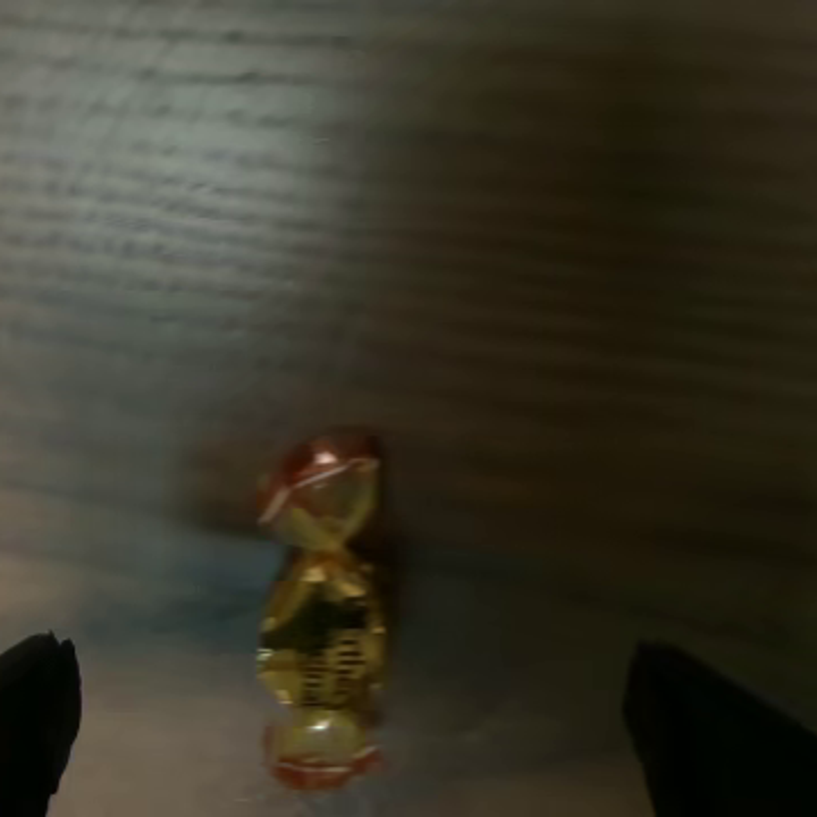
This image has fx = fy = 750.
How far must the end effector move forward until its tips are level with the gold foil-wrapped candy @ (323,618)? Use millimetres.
Roughly 12 millimetres.
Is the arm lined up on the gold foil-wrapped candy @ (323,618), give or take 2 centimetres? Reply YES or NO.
YES
